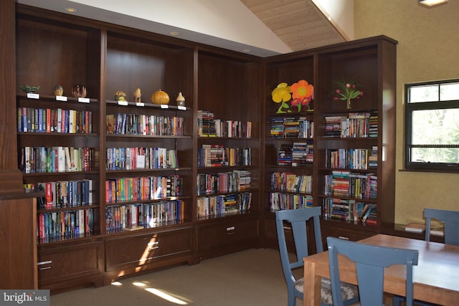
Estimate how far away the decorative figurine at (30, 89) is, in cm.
384.6
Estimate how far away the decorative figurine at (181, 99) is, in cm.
485.9
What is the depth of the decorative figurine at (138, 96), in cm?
456.6
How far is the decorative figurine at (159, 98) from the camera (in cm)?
471.5
